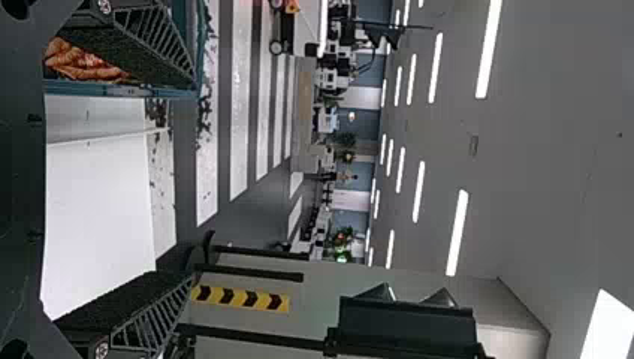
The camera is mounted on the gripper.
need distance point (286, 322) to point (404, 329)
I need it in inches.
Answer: 44.1 inches.
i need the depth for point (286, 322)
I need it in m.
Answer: 2.517 metres.
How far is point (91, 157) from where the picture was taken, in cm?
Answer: 49.0 centimetres.
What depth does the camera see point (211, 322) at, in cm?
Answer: 257.4 centimetres.
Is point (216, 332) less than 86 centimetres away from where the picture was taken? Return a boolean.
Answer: False
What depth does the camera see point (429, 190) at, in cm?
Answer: 575.6 centimetres.
